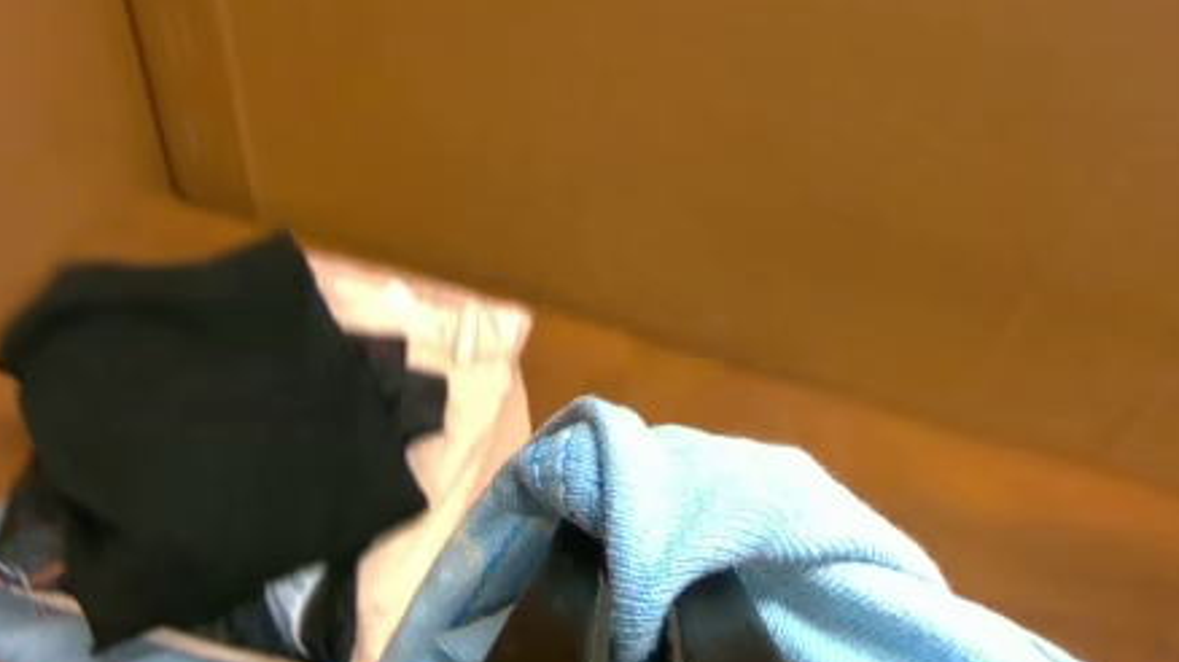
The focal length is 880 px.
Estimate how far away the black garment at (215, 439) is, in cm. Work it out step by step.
Physical size ~ 20.4 cm
Endpoints: (164, 267), (259, 587)
Size in the image = sqrt((259 - 164)**2 + (587 - 267)**2) = 334 px
Distance from the camera = focal length * physical size / size in the image = 880 * 20.4 / 334 = 53.7 cm
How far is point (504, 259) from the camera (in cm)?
78.9
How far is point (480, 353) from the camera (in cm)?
63.0
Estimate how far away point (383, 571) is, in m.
0.527
